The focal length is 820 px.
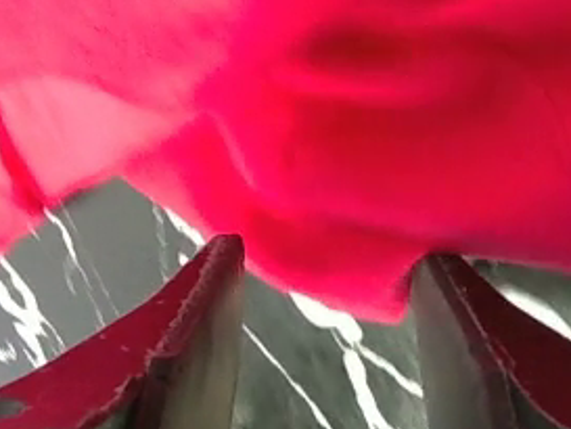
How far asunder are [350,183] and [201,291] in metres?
0.03

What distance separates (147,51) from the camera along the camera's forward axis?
143 millimetres

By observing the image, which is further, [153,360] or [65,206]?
[65,206]

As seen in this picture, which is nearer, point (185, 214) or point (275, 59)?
point (275, 59)

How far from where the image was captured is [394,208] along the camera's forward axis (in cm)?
13.5

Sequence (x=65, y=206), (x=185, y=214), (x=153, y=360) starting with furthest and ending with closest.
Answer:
(x=65, y=206), (x=185, y=214), (x=153, y=360)

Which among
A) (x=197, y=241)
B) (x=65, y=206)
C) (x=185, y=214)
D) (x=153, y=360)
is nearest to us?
(x=153, y=360)

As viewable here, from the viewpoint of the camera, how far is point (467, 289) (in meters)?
0.12

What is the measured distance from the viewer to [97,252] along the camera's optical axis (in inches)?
8.58

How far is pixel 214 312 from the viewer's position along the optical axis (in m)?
0.11

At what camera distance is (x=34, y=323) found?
0.26 m

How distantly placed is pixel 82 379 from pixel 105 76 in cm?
7.8

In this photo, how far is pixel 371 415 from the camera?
7.32 inches

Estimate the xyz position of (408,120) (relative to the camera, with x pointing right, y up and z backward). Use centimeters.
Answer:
(1.9, 1.5, -12.5)

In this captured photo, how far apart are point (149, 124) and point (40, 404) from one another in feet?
0.26

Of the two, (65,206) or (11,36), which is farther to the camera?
(65,206)

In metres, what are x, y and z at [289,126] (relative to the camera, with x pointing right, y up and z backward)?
(0.001, 0.015, -0.136)

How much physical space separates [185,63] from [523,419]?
0.09m

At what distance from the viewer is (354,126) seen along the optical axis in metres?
0.13

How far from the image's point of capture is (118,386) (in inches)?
3.34

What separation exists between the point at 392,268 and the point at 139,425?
0.08 meters

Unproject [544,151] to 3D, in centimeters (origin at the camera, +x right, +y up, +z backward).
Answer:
(3.7, 0.9, -11.6)
